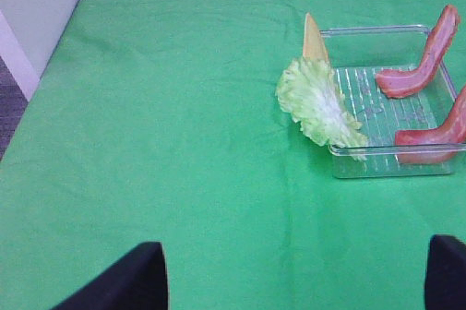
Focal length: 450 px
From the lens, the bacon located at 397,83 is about 53.1 cm away.
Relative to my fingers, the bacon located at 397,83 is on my right.
